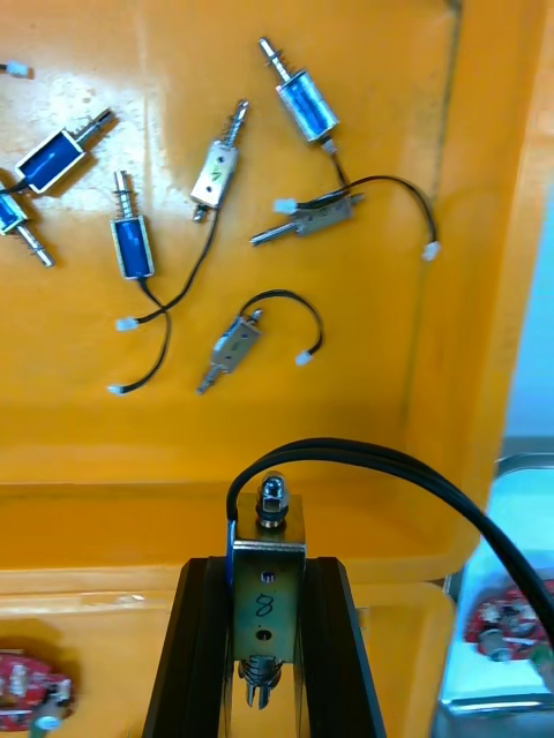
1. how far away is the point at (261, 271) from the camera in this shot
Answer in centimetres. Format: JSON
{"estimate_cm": 24.6}
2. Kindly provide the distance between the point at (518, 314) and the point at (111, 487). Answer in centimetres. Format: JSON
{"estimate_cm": 24.0}
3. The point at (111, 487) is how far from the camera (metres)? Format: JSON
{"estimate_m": 0.274}
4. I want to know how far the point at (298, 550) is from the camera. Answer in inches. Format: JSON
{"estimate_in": 3.5}
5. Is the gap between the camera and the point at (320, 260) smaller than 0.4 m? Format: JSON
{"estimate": true}
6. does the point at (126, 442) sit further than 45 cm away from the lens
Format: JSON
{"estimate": false}
